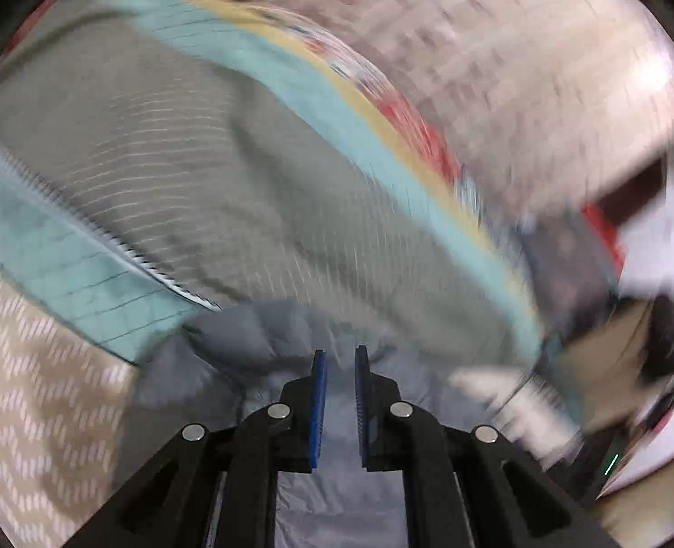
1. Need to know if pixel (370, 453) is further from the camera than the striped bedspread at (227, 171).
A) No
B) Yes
A)
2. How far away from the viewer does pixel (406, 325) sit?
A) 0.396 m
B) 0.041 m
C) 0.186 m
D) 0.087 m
A)
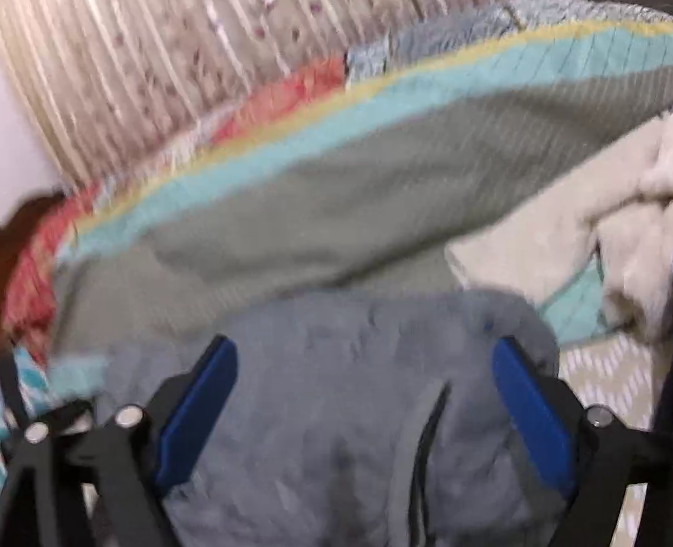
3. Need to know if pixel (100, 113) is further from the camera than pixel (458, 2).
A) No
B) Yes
B)
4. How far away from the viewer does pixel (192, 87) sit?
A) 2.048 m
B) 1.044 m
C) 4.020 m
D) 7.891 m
B)
